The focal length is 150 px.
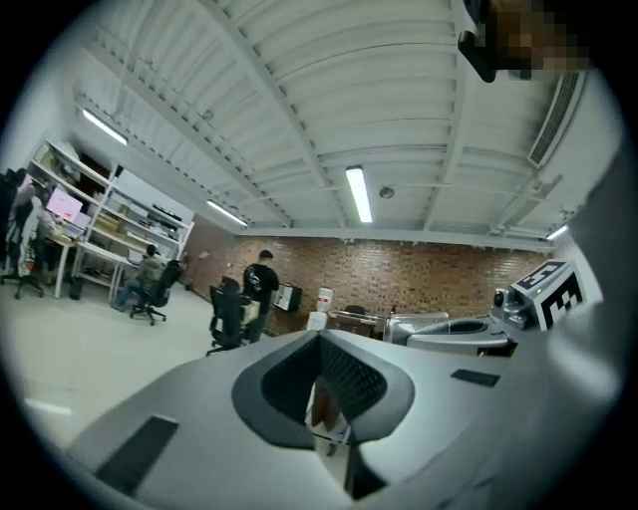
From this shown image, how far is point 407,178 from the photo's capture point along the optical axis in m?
3.072

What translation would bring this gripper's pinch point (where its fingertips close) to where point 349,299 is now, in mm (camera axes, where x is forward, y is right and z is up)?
(4523, 808, -1339)

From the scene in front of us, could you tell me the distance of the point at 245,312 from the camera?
270.8 centimetres

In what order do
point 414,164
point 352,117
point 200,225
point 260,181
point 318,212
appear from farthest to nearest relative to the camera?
1. point 200,225
2. point 318,212
3. point 260,181
4. point 414,164
5. point 352,117

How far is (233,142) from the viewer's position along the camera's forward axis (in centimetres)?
293.4

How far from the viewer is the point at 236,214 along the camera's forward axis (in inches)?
273.01

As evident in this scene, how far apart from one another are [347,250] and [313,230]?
175.5 centimetres

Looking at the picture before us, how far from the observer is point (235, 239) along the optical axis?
822.5 centimetres

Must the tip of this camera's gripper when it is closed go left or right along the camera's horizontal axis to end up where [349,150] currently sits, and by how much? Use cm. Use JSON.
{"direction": "right", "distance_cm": 53.5}

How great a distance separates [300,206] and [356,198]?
2956 millimetres

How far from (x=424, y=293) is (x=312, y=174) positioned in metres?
4.417

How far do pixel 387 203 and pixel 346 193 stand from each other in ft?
4.053

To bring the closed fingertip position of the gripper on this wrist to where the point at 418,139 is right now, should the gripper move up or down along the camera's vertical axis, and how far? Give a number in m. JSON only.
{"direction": "up", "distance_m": 2.199}

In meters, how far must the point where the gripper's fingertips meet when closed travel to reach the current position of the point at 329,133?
3.424

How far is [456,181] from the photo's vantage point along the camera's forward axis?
2579 mm

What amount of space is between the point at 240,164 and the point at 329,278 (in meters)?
4.579

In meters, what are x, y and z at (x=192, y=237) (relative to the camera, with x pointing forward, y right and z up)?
(7.371, -7.835, 1.078)

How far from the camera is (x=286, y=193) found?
15.125ft

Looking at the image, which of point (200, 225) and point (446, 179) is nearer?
point (446, 179)

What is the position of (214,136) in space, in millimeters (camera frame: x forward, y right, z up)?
(2725, -2742, 2999)

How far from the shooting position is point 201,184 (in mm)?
4905

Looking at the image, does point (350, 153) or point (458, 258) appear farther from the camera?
point (458, 258)

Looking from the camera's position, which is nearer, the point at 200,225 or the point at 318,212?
the point at 318,212

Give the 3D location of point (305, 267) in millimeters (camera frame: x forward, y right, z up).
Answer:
(5741, -692, -462)

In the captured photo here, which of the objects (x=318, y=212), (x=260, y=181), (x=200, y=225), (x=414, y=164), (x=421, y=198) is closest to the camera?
(x=414, y=164)

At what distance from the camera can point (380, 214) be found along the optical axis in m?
4.697

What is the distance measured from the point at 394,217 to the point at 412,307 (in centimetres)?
287.0
